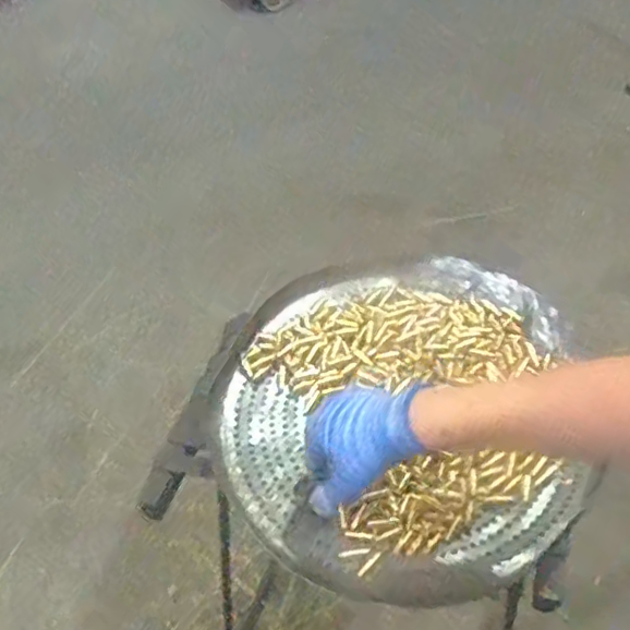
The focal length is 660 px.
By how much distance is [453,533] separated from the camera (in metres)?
0.592

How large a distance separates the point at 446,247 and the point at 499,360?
0.157 m

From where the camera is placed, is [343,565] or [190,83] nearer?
[343,565]

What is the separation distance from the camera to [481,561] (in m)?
0.575

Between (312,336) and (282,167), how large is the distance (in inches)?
7.68

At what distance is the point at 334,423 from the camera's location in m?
0.534

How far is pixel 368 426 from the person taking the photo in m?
0.508

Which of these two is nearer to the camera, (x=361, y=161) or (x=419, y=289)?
(x=361, y=161)

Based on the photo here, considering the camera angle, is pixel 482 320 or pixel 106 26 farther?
pixel 482 320

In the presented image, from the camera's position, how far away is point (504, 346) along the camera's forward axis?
700 mm

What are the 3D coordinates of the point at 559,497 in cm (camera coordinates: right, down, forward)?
(22.3, 16.7, 60.2)

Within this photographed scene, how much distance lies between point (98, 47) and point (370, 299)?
1.304 ft

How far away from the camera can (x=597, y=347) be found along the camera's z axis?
0.703m

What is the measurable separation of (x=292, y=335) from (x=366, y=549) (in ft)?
0.822

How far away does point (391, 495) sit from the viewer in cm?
60.9

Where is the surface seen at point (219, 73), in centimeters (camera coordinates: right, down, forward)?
(-9.7, -24.6, 67.2)

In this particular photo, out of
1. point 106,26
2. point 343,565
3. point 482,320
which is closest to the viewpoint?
point 343,565

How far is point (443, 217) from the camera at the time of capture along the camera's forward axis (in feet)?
2.409

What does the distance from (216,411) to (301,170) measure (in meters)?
0.287

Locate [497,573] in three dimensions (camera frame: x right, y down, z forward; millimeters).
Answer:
(155, 220, 561)

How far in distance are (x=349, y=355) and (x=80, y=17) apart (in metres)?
0.436

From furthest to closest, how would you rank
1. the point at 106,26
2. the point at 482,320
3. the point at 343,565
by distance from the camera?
1. the point at 482,320
2. the point at 106,26
3. the point at 343,565

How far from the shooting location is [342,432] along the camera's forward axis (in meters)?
0.523
